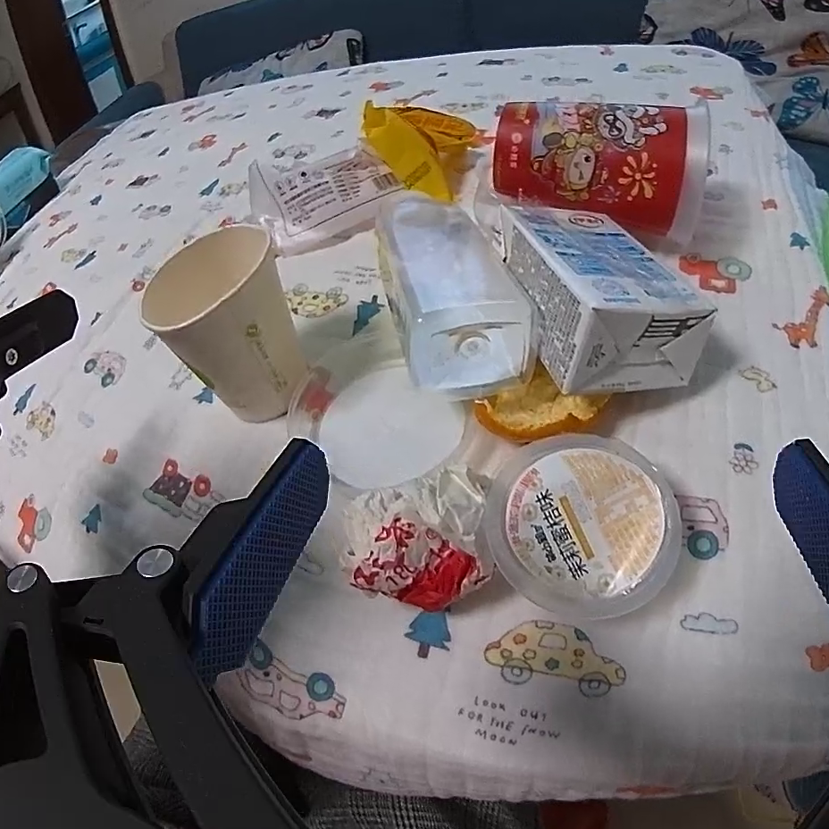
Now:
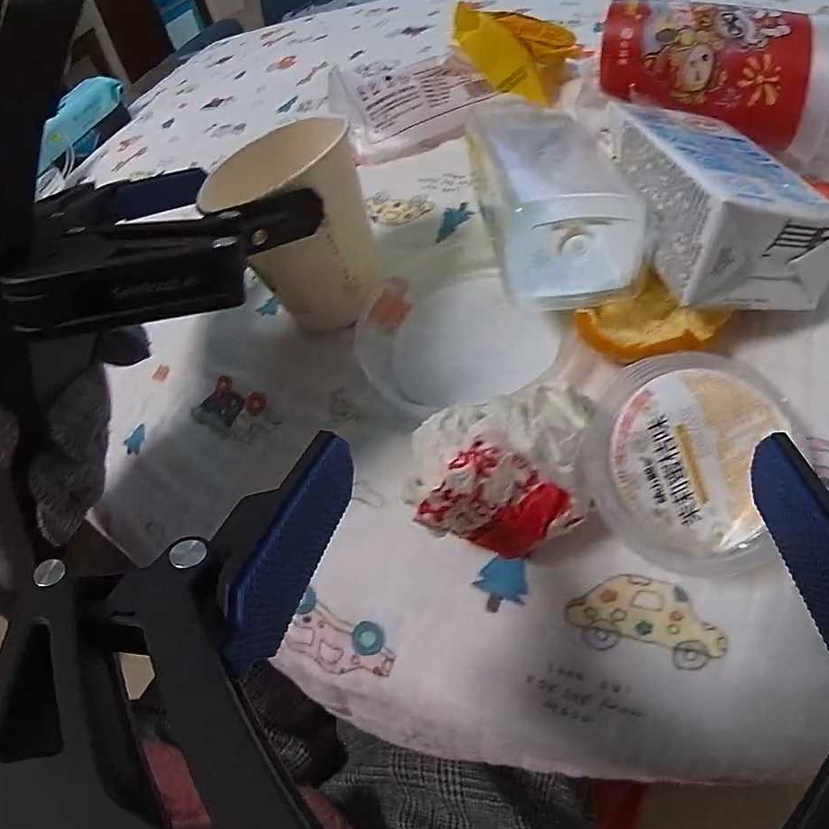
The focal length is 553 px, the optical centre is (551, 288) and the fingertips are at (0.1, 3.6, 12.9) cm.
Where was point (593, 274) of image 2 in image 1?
[488, 369]
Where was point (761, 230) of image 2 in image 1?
[629, 327]
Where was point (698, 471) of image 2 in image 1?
[582, 533]
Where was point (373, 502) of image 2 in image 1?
[314, 570]
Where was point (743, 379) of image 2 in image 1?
[617, 454]
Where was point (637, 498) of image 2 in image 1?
[531, 558]
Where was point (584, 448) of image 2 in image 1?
[484, 520]
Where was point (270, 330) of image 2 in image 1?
[207, 418]
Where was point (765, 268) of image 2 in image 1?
[636, 356]
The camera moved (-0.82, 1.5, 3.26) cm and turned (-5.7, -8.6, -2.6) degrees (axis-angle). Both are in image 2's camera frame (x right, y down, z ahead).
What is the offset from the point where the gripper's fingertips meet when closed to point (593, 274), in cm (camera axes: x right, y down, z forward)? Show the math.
Match in image 1: (488, 369)
Lens distortion: small
Corrected for the turn = (488, 369) rotated by (5.7, 8.6, 2.6) degrees = (569, 312)
Shift in y = 312 − 274 = 38 px
Pixels from centre = 312 − 288 = 24 px
Depth = (focal length × move down − pixels from centre × move ahead) / shift = (553 × 1.5 − 24 × 3.26) / 38 = (829.5 − 78.24) / 38 = 751.26 / 38 = 19.8 cm
Right of the camera = (x − centre x) × depth / focal length = (593 − 551) × 19.8 / 553 = 1.5 cm
Down from the camera = (y − centre y) × depth / focal length = (274 − 288) × 19.8 / 553 = -0.5 cm
From the fingertips = (right, down, depth) − fingertips = (1.5, -0.5, 19.8) − (0.1, 3.6, 12.9) = (1.4, -4.1, 6.9) cm
Would the fingertips close on that exact spot? no
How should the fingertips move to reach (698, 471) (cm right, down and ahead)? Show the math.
Match in image 1: (582, 533)
Lens distortion: too large to triangulate
Estimated depth ≈ 14.9 cm
Right of the camera ≈ 4.2 cm
Down from the camera ≈ 5.3 cm
From the fingertips = (right, down, depth) − fingertips = (4.2, 5.3, 14.9) − (0.1, 3.6, 12.9) = (4.1, 1.7, 2.0) cm
Would the fingertips close on that exact spot? no
